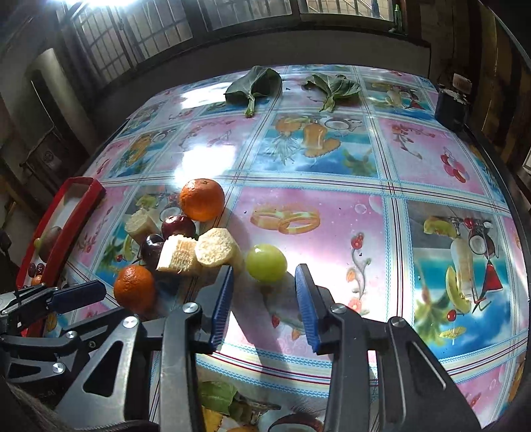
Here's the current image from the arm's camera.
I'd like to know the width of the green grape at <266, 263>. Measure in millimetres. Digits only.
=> 25
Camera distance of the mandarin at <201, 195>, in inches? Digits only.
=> 6
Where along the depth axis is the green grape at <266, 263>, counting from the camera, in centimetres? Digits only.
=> 12
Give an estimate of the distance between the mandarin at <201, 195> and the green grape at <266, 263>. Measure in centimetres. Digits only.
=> 7
